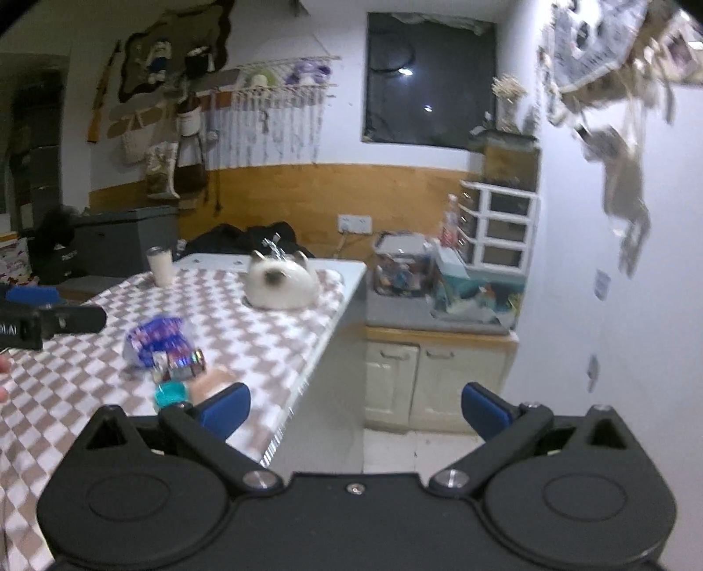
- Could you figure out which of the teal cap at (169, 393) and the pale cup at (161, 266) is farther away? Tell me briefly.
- Probably the pale cup.
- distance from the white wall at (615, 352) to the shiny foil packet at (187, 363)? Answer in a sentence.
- That's roughly 79 cm.
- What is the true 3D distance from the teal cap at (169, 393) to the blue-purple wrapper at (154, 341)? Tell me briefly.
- Estimated: 11 cm.
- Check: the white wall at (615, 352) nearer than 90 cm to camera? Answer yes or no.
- Yes.
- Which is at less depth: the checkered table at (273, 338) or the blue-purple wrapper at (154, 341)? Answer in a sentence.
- The blue-purple wrapper is closer.
